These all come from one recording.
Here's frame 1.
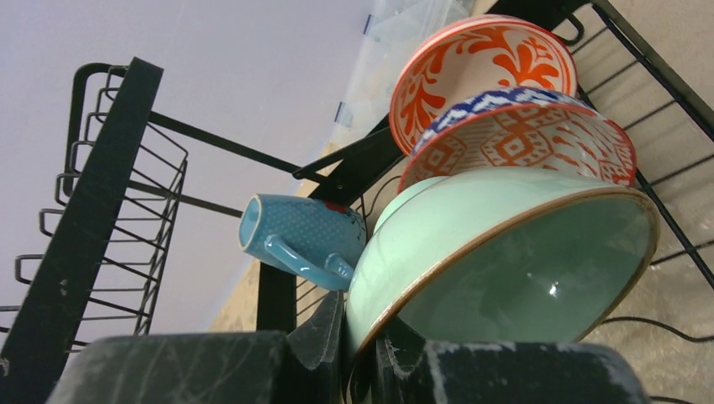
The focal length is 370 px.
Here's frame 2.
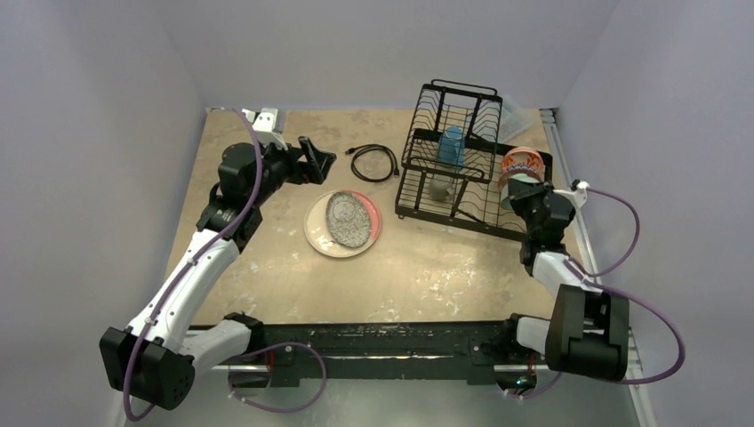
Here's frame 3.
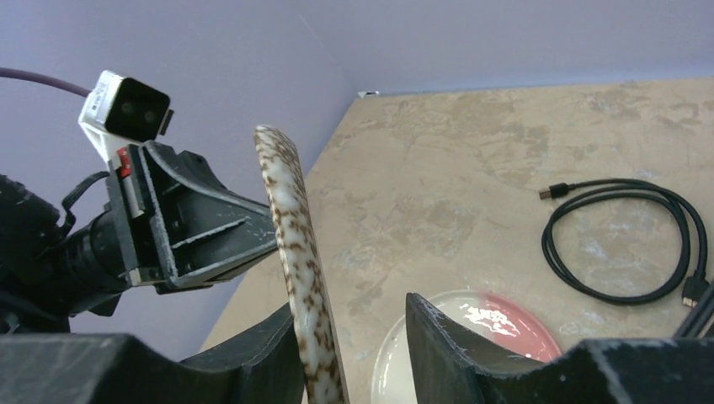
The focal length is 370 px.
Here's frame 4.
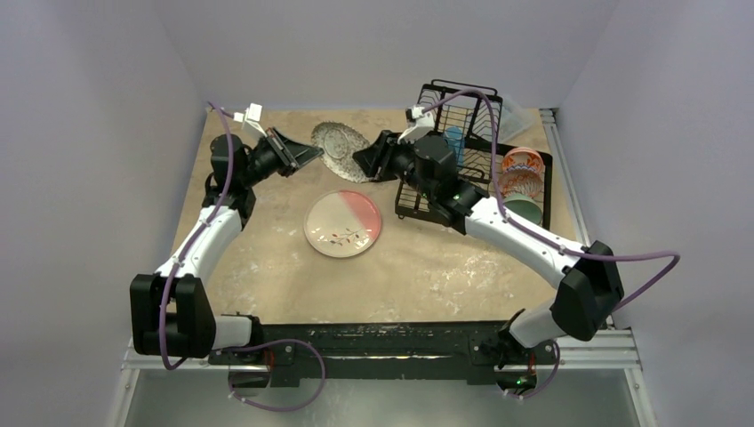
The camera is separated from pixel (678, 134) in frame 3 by 39.4 cm.
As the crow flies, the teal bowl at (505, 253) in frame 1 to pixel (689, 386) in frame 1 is 9.3 cm.
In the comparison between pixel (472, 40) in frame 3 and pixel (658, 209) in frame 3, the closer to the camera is pixel (658, 209) in frame 3.
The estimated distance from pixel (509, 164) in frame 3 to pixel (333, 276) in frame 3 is 30.4 cm.
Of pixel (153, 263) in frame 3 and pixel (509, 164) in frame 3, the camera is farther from pixel (509, 164) in frame 3.
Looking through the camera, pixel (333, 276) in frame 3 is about 56.6 cm away.
